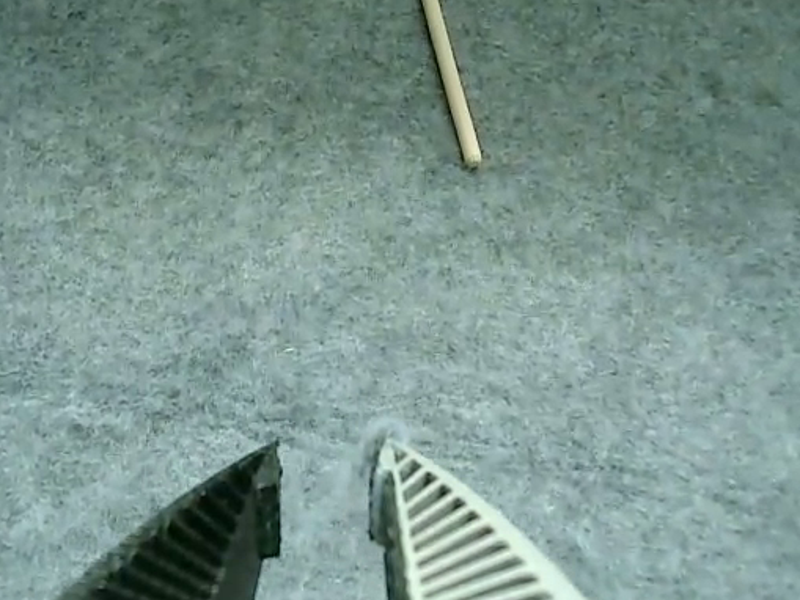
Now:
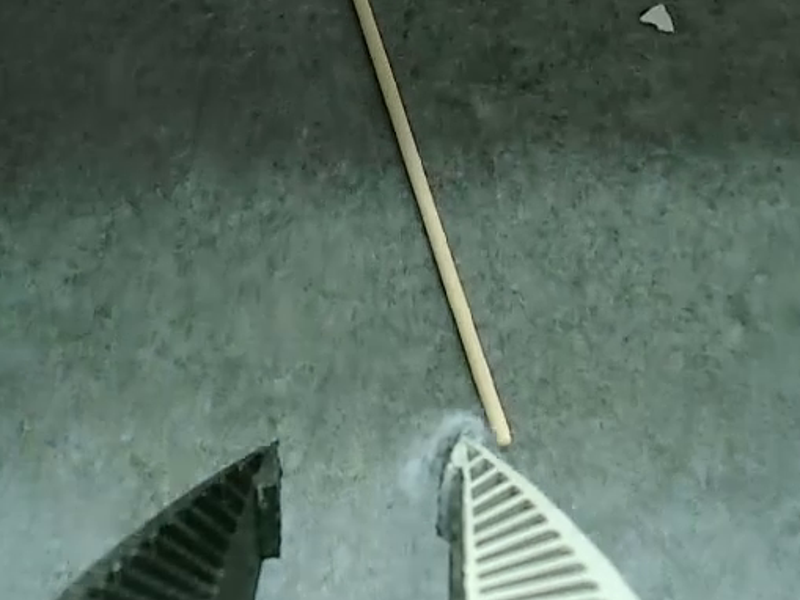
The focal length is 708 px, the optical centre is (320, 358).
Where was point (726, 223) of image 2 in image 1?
[703, 16]
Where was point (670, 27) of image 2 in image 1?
out of view
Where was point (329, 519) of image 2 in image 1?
[284, 213]
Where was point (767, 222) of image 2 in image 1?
[741, 19]
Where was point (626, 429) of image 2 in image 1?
[595, 168]
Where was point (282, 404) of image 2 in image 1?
[252, 111]
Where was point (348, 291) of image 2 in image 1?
[334, 26]
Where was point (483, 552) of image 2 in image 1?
on the gripper
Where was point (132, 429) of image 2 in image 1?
[94, 116]
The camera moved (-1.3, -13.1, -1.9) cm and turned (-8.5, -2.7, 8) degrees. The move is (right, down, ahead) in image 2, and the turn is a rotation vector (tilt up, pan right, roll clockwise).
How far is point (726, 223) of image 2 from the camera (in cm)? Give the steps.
In image 1: (703, 16)
Lens distortion: small
With the camera's turn undone = (703, 16) rotated by (8.5, 2.7, -8) degrees = (721, -198)
Parallax in y = -198 - 223 = -421 px
Pixels from centre = -198 - 358 = -556 px
Depth = (focal length × move down - pixels from centre × move ahead) / parallax = (708 × (-13.1) - (-556) × (-1.9)) / (-421) = (-9274.8 - 1056.4) / (-421) = -10331.2 / (-421) = 24.5 cm
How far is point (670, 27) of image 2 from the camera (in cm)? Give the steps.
In image 1: out of view, so can't triangulate
Estimated depth ≈ 26.2 cm
